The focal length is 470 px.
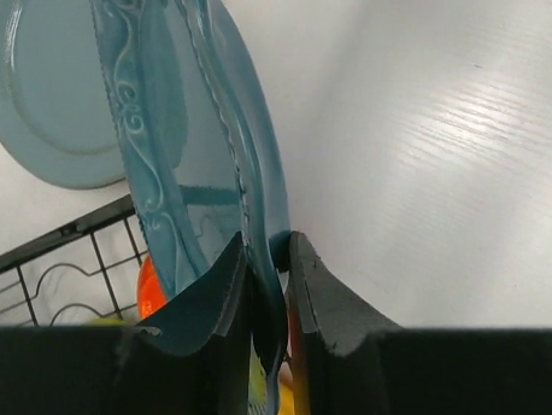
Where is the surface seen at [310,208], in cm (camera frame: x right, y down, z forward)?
(2.5, 0.0, 34.3)

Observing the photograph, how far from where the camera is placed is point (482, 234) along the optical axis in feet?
1.000

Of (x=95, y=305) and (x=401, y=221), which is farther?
(x=95, y=305)

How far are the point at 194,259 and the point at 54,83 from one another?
0.894 ft

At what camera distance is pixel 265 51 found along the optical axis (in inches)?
13.57

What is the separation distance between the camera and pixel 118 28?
17.6cm

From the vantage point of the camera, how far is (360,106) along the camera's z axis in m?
0.324

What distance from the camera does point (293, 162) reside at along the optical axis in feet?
1.130

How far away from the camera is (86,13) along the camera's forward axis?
366 mm

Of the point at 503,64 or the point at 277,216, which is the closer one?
the point at 277,216

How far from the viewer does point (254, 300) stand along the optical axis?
4.64 inches

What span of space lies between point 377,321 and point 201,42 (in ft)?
0.277

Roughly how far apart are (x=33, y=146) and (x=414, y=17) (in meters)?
0.308

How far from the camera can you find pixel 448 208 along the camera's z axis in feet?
1.018

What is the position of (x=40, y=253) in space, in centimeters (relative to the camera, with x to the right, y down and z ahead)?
(-19.3, 3.8, 38.6)

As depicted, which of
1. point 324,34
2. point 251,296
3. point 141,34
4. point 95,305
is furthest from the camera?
point 95,305

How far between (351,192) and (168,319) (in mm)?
263

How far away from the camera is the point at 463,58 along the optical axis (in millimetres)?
299

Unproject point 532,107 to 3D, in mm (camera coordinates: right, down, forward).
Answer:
(159, -62, 288)

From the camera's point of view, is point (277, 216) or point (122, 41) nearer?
point (277, 216)

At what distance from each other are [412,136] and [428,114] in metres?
0.018

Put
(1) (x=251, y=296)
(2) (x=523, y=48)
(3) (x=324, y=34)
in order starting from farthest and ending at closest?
(3) (x=324, y=34) > (2) (x=523, y=48) > (1) (x=251, y=296)

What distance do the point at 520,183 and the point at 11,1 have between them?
0.413 m
